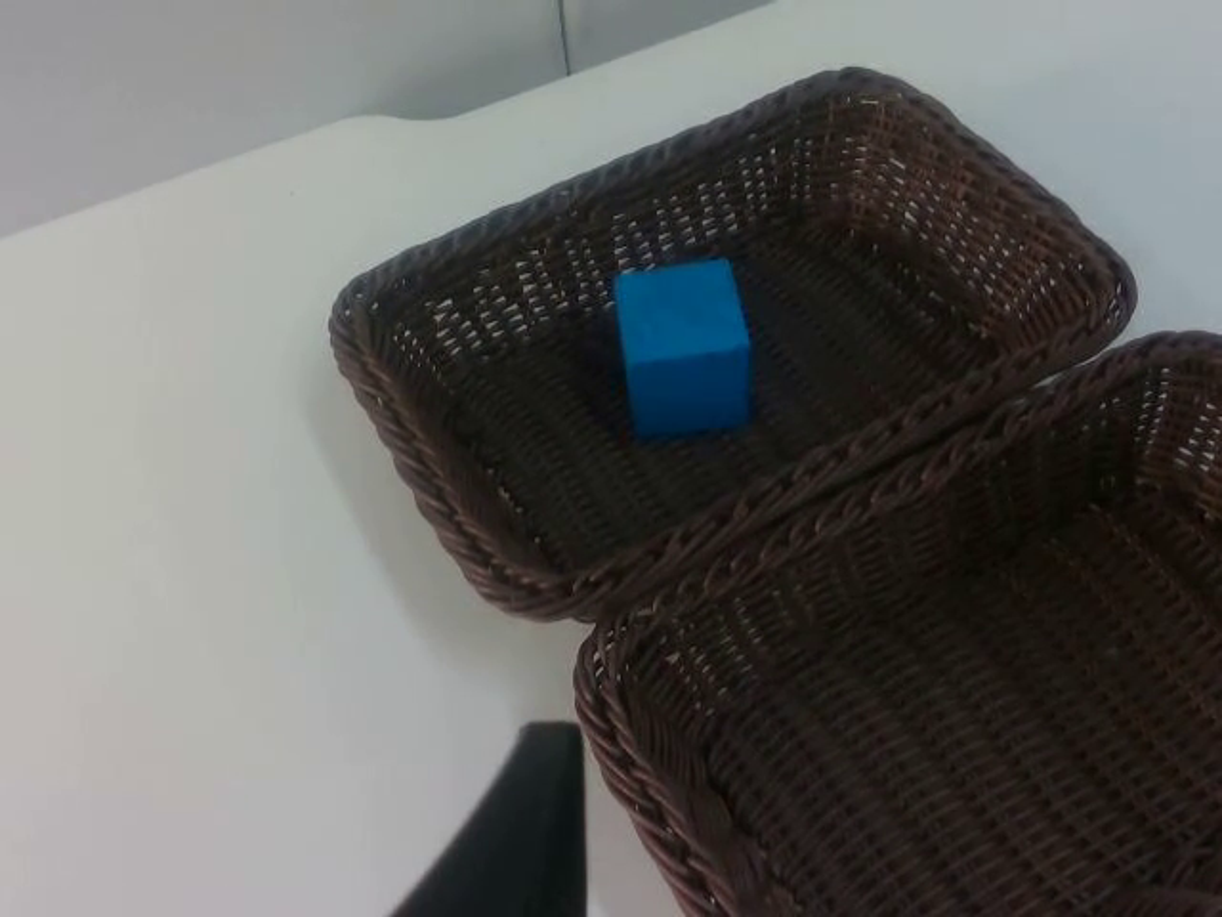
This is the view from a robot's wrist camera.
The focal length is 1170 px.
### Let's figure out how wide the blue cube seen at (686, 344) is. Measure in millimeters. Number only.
50

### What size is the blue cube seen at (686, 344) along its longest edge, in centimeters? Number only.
7.1

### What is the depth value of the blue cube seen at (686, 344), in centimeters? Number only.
46.1

